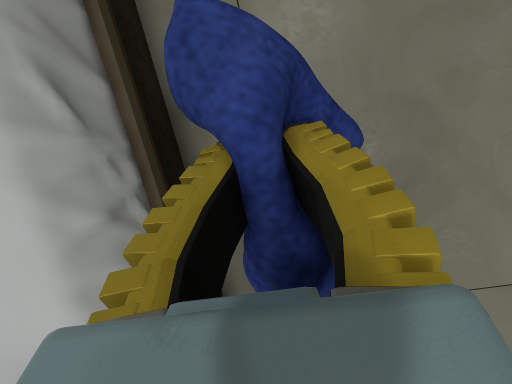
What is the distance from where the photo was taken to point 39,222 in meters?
0.517

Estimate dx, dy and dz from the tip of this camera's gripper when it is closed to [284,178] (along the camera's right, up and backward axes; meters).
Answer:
(0.005, -0.008, 0.028)

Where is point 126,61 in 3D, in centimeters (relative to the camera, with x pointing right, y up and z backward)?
(-29.3, 29.5, -68.5)

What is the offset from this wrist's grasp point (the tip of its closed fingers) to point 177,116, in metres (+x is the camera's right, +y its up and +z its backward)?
(-0.263, 0.234, -0.851)

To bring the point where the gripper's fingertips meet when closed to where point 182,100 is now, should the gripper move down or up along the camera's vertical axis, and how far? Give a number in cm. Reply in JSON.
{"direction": "up", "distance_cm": 2.2}

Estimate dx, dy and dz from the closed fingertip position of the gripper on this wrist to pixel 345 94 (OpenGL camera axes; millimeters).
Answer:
(259, 276, -758)

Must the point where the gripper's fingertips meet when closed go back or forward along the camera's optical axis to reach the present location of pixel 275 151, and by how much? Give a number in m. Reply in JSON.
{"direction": "back", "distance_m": 0.031}

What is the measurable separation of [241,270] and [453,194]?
726 millimetres

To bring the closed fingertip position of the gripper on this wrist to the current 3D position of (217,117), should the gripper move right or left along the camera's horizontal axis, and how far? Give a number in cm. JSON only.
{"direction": "left", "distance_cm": 2.0}

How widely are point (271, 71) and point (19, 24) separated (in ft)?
1.991

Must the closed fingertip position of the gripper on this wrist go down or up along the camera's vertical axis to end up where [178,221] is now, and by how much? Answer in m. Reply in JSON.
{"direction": "down", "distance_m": 0.023}

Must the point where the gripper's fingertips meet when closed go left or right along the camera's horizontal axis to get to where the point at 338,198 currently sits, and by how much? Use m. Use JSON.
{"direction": "right", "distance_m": 0.017}

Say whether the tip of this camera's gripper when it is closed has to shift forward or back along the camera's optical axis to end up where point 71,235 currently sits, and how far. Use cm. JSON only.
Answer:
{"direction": "forward", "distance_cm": 40.5}

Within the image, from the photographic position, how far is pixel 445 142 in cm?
88.7

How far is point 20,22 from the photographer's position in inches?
19.99

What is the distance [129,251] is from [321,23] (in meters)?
0.947

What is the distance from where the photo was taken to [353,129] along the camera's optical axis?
0.497 ft

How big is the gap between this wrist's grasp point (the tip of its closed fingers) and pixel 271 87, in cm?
3.8

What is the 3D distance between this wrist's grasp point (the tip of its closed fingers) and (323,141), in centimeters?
3.5

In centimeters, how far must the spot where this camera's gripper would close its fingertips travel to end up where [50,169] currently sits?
53.3
